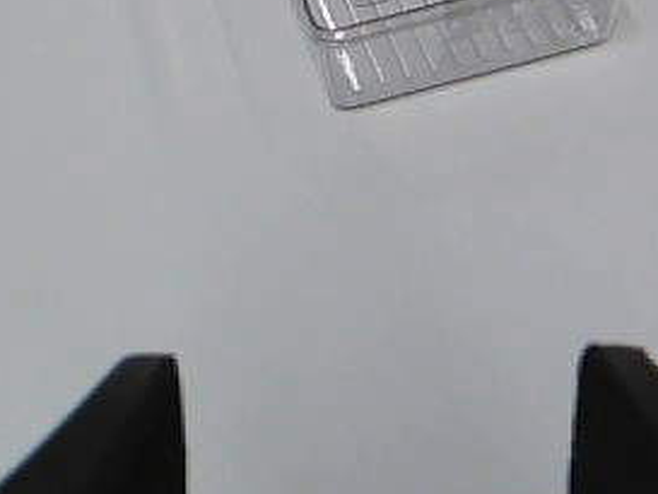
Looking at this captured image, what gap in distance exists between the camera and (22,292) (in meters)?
0.43

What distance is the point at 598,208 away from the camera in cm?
43.7

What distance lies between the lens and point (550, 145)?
0.46 m

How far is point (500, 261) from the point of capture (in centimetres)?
42.7

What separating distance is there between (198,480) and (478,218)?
137 mm

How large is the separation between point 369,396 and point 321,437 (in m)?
0.02

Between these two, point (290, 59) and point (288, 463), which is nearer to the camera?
point (288, 463)

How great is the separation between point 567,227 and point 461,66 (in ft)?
0.27

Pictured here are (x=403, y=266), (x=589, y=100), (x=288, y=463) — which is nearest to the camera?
(x=288, y=463)

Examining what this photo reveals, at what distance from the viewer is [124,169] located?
1.524 ft

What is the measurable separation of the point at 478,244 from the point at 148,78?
158mm

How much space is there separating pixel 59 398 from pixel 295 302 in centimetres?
8.5

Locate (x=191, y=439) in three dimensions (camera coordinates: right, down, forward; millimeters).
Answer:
(-44, 62, 396)

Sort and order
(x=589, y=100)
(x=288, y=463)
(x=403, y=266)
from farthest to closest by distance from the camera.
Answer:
(x=589, y=100), (x=403, y=266), (x=288, y=463)

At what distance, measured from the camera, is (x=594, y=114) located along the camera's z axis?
18.25 inches

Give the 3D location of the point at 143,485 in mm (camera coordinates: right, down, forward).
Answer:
(-16, 20, 104)

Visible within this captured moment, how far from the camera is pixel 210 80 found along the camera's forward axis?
0.49m

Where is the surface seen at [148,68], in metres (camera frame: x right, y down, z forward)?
(-0.076, -0.075, 0.495)

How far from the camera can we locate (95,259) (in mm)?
441

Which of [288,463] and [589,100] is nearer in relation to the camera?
[288,463]

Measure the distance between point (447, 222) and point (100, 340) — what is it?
0.13 m

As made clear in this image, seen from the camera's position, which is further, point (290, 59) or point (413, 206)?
point (290, 59)

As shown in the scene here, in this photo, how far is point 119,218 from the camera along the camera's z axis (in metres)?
0.45
